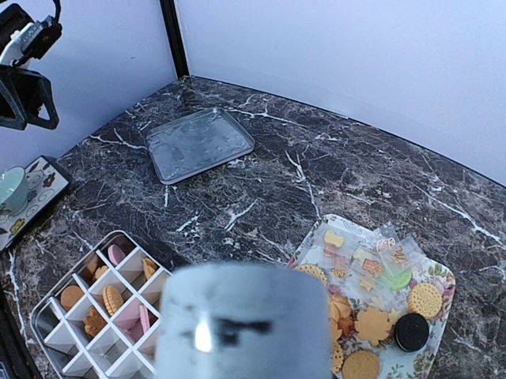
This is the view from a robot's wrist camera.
In the camera image, is it false that the brown cookie near x=360, y=365 isn't on the orange cookie near x=113, y=300's left?
Options: yes | no
no
If this photo were flipped top-to-bottom, on which side of centre would the flower-patterned tray near x=399, y=365 be: left or right?
Options: left | right
right
If the wrist camera were aimed at the brown cookie near x=360, y=365, which way should it pan to aim at the orange cookie near x=113, y=300, right or left?
Options: left | right
left
Rotate this image 180 degrees: would the orange cookie near x=113, y=300 then appear lower than the brown cookie near x=360, y=365?
Options: no | yes
yes
